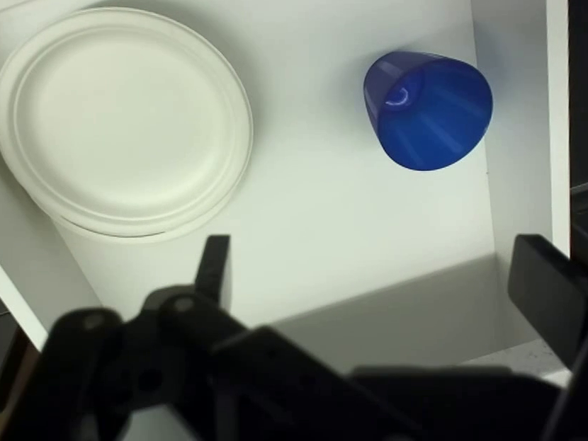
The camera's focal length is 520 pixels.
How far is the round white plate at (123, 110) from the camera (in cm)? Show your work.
True size ≈ 17.1 cm
Edge pixels: (100, 233), (144, 11)
Size in pixels = √((144 − 100)² + (233 − 11)²) = 226 px
Distance from the camera = focal length × true size / size in pixels = 520 × 17.1 / 226 = 39.3 cm
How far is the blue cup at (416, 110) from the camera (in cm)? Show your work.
True size ≈ 7.8 cm
Edge pixels: (367, 107), (490, 117)
Size in pixels = √((490 − 367)² + (117 − 107)²) = 123 px
Distance from the camera = focal length × true size / size in pixels = 520 × 7.8 / 123 = 33.0 cm
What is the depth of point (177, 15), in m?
0.371
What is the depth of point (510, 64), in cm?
36.8
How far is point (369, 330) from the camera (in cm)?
47.8
